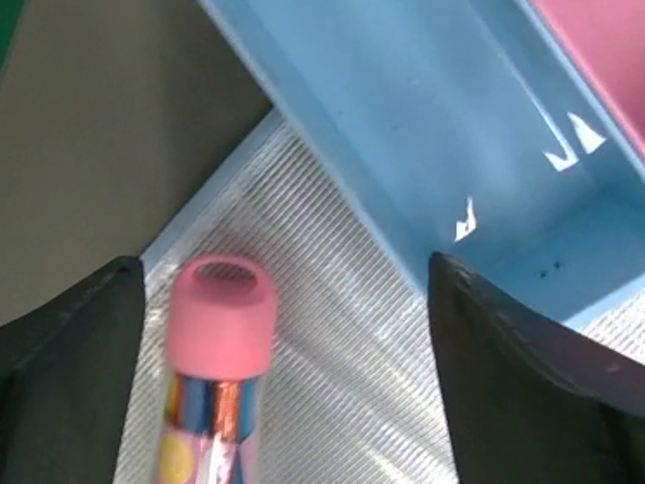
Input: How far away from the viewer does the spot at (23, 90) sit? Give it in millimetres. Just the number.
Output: 278
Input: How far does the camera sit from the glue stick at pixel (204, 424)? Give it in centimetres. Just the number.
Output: 25.5
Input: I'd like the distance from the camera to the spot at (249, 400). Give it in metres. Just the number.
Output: 0.260
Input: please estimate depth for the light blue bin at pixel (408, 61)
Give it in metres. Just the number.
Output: 0.259
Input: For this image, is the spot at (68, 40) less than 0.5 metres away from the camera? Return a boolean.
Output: True
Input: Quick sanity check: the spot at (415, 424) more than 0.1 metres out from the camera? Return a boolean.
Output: True
